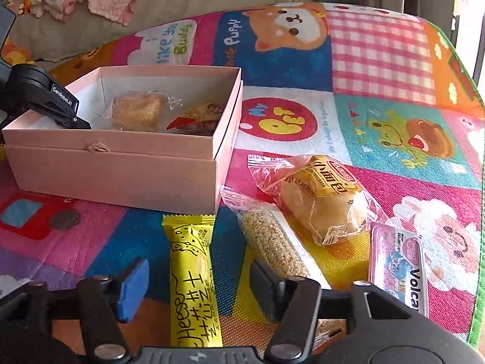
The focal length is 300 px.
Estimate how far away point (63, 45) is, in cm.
120.4
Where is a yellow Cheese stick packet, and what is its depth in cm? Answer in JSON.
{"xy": [195, 325], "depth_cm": 11.7}
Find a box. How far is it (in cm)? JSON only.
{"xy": [157, 171], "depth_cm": 21.1}
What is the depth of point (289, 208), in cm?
22.5
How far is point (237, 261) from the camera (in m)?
0.197
